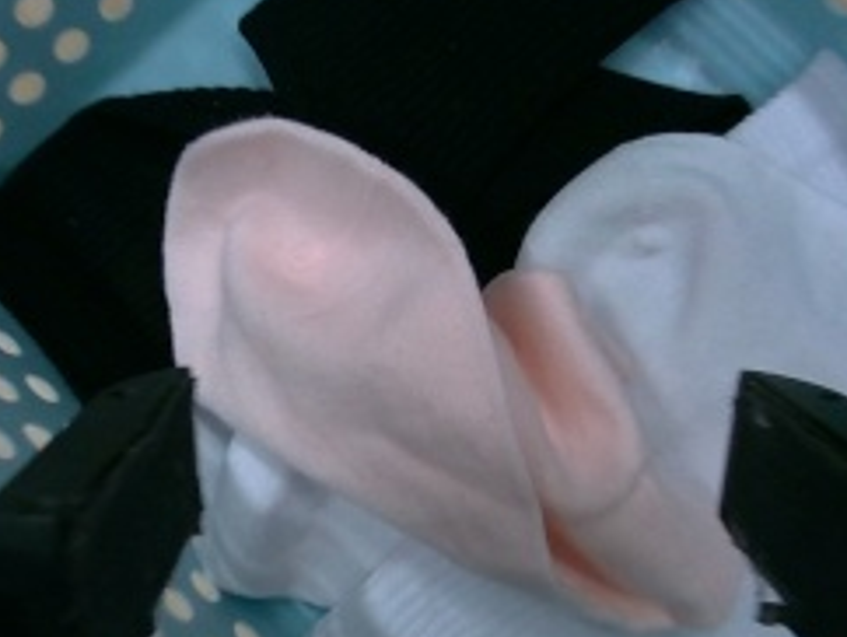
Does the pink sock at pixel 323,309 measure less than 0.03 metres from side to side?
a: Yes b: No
b: No

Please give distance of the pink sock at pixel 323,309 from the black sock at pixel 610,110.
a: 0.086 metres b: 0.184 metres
a: 0.086 metres

